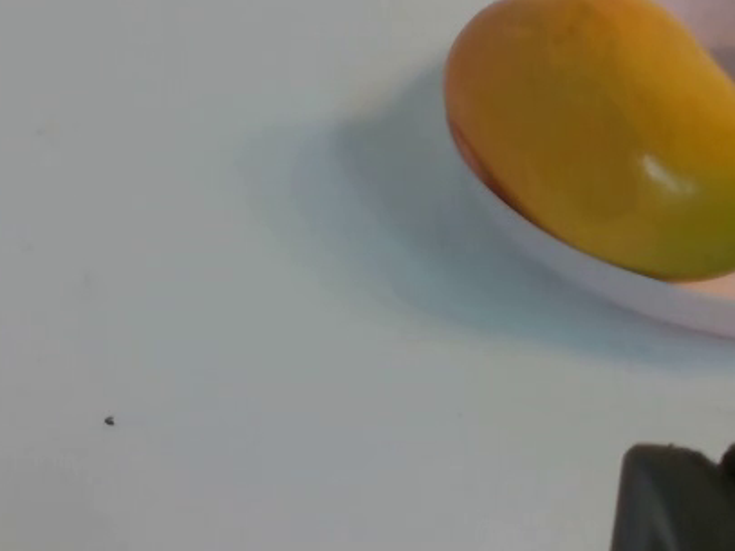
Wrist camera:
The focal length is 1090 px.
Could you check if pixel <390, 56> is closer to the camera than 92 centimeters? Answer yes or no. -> Yes.
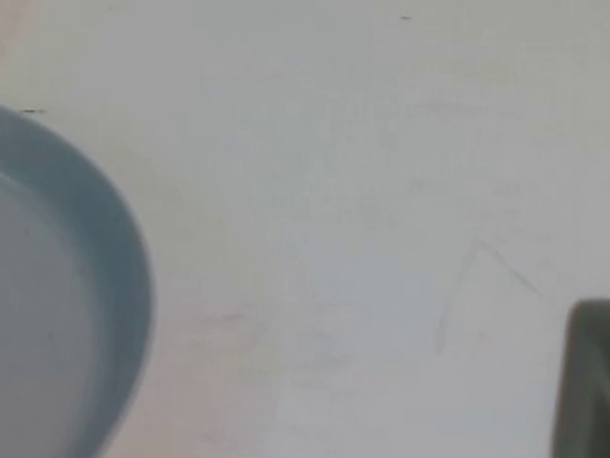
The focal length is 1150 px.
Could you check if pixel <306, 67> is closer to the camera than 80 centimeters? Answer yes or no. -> Yes.
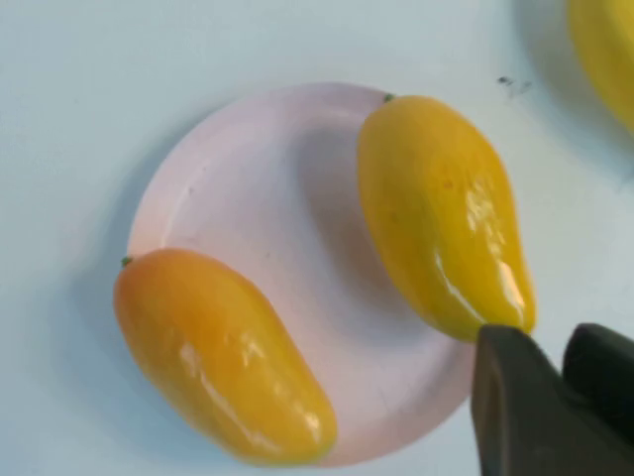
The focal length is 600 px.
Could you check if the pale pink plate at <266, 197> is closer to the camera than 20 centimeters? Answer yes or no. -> No.
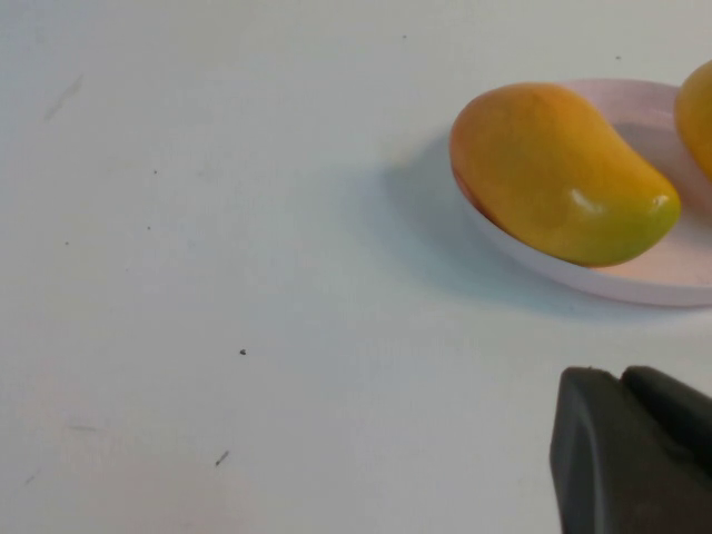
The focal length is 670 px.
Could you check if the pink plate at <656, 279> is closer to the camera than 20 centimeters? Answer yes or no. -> No.
